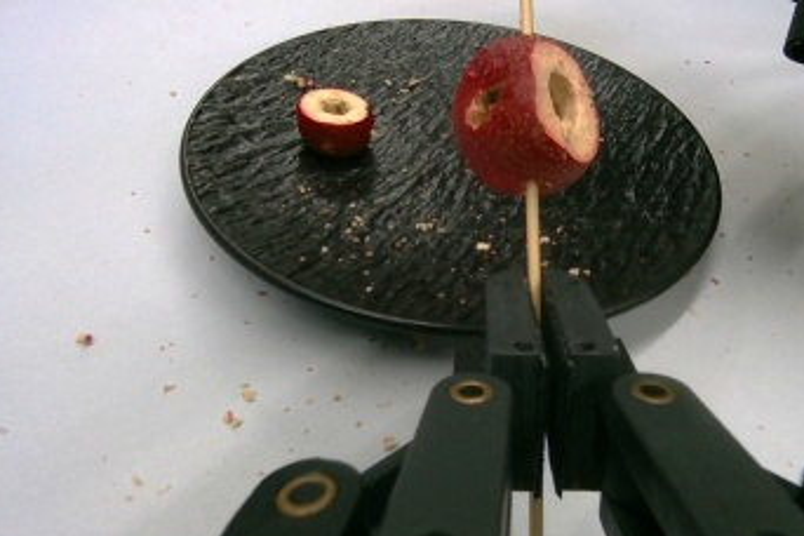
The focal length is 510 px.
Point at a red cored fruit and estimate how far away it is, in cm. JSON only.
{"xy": [525, 123], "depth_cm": 8.5}
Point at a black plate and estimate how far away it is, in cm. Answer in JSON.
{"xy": [360, 229], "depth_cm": 17.6}
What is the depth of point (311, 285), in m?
0.145
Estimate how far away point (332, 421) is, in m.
0.142
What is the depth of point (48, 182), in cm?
19.3
